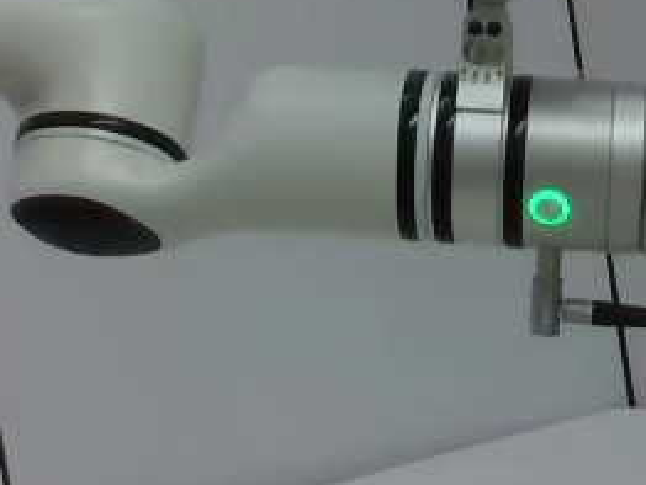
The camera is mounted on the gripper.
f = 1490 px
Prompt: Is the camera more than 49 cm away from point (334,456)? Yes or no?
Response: yes

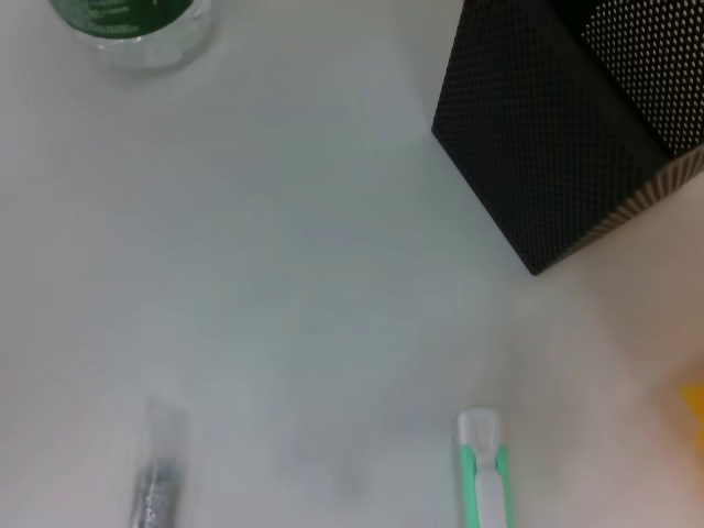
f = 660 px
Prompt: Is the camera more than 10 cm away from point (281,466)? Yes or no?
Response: yes

